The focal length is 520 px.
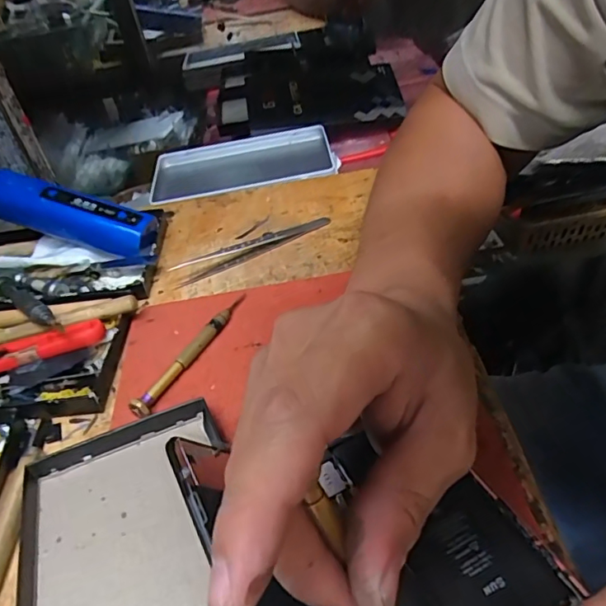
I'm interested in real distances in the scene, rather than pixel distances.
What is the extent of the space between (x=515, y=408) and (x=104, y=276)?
1.185 feet

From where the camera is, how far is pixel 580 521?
1.254 ft

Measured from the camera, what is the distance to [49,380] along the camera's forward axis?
310 mm

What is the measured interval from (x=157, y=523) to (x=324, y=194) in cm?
29.9

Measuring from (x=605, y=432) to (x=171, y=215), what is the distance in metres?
0.400

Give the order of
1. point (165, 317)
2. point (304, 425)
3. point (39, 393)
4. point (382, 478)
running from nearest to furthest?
point (304, 425), point (382, 478), point (39, 393), point (165, 317)

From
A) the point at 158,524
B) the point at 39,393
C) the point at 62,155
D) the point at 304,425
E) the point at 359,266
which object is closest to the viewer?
the point at 304,425

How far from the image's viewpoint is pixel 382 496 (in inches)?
5.87

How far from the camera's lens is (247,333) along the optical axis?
0.331 metres

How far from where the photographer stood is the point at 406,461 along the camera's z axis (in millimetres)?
160

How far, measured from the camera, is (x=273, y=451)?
0.398 feet

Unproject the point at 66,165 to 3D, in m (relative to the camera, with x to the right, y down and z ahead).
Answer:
(-0.335, -0.195, 0.732)

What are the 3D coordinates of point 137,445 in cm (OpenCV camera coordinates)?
(-8.9, 7.6, 27.6)

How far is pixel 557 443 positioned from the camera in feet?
1.412

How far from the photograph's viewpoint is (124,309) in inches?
13.30

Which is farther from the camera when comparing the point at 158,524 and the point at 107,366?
the point at 107,366

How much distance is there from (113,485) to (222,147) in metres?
0.382

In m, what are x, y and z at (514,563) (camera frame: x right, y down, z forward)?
(0.083, 0.102, 0.207)

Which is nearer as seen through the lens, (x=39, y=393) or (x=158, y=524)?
(x=158, y=524)

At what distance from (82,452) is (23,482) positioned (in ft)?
0.103

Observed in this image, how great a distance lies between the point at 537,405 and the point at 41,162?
0.464 m

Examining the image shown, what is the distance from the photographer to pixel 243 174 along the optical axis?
22.04 inches
